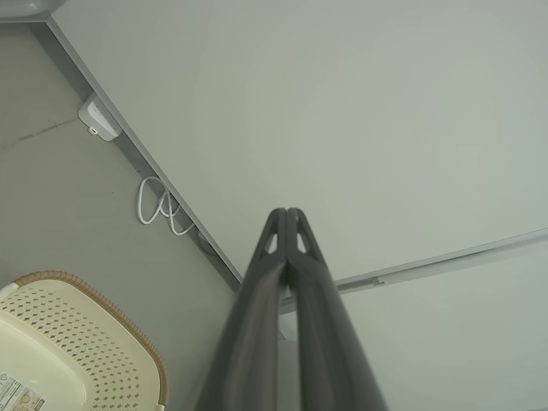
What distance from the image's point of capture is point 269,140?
0.660 meters

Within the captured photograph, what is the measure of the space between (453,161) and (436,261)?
335mm

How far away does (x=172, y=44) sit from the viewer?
22.43 inches

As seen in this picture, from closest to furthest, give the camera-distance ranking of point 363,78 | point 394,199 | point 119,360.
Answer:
point 119,360, point 363,78, point 394,199

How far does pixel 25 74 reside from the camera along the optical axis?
0.569 m

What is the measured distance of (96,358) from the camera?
18.94 inches

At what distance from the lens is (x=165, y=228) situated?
0.806 metres

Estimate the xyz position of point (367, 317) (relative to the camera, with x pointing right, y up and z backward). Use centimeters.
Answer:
(33.4, -39.7, -98.0)

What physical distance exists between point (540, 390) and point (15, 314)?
1851 millimetres

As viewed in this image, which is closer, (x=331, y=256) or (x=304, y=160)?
(x=304, y=160)

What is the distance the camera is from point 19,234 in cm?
48.6

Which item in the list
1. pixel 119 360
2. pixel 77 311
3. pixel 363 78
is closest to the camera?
pixel 77 311

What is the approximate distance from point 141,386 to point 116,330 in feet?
0.357

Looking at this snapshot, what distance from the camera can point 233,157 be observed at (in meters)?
0.697

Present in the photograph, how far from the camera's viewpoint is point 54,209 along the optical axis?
0.553 meters

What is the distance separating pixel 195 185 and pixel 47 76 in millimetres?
395

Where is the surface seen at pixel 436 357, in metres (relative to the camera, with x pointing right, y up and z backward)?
(0.647, -0.606, -1.066)

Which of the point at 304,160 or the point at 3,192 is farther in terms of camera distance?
the point at 304,160

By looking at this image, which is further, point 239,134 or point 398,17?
point 239,134

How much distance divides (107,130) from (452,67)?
790 millimetres

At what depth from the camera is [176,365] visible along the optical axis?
696 mm

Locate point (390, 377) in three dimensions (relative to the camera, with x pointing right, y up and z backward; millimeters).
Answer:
(506, -748, -1185)

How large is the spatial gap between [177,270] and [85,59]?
550 mm
